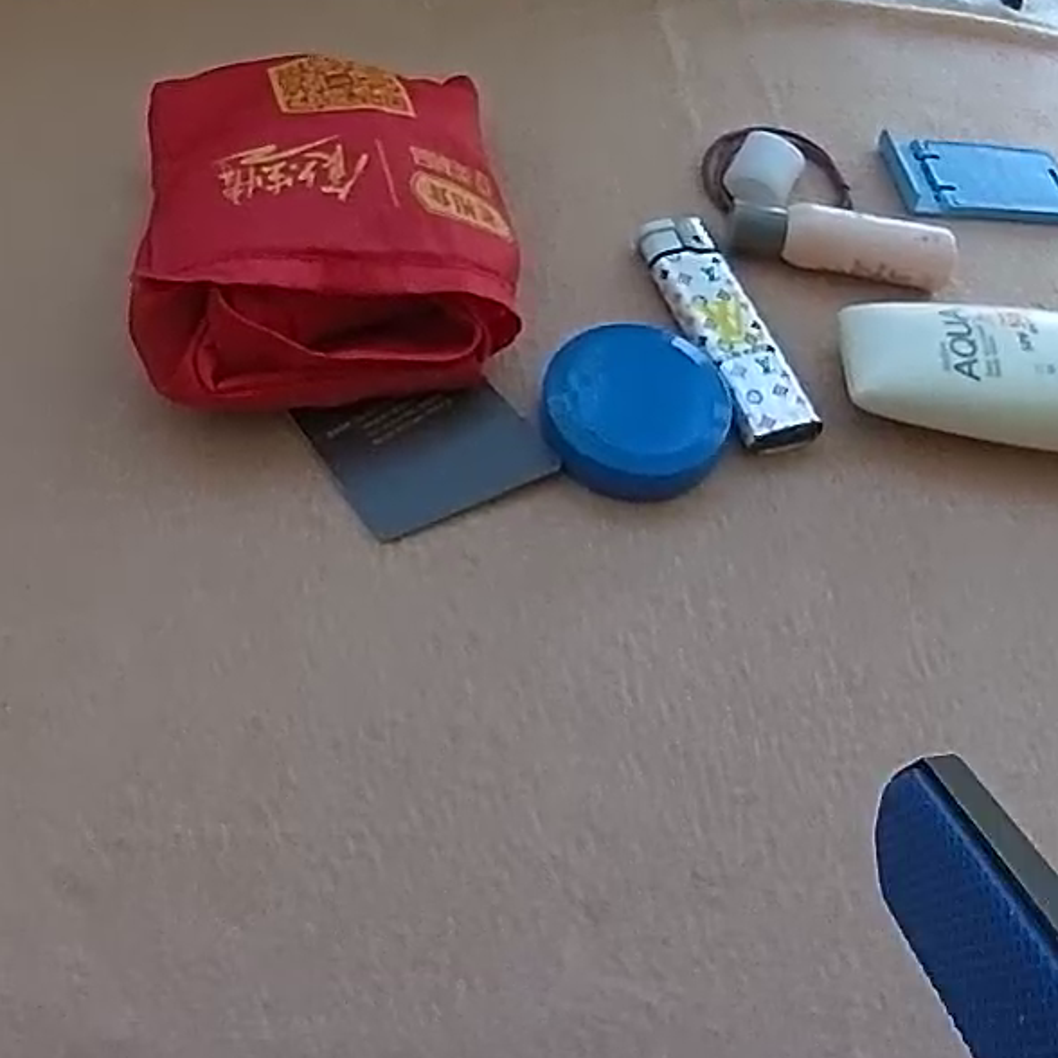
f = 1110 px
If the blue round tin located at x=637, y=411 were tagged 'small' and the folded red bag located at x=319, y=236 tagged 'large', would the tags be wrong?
no
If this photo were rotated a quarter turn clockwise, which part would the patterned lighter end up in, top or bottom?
bottom
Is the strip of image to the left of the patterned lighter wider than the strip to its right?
yes
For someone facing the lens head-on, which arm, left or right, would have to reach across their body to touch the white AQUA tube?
right
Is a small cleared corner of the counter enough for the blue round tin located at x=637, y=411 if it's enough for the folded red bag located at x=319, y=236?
yes
